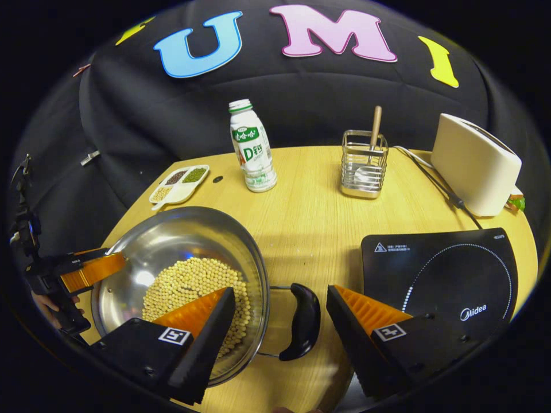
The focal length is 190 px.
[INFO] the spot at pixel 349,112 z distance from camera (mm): 480
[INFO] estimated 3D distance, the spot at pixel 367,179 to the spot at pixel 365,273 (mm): 194
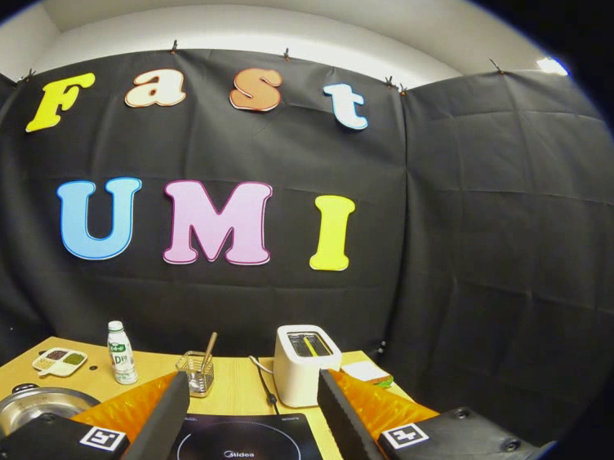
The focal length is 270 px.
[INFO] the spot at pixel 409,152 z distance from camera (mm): 1209
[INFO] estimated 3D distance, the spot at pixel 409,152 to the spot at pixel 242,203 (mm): 886
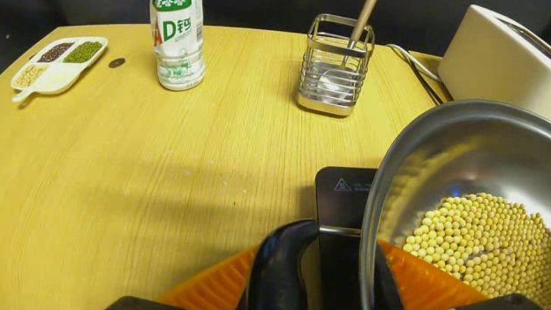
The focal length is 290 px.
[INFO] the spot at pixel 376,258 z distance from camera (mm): 114
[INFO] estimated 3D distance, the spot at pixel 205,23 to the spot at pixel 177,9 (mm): 333
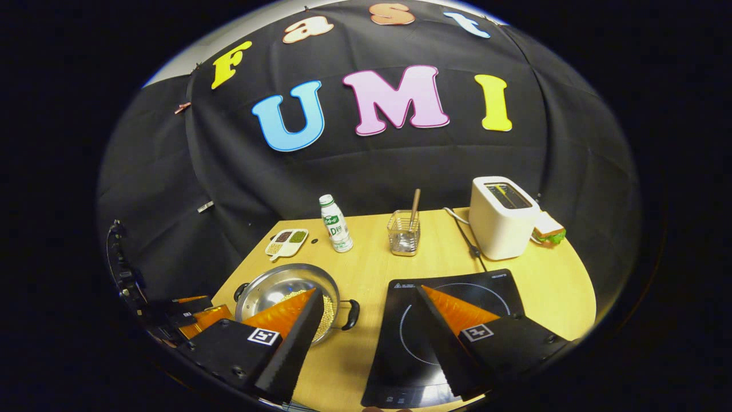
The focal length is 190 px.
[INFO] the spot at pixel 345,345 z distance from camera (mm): 274
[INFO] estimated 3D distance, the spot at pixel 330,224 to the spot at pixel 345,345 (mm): 355
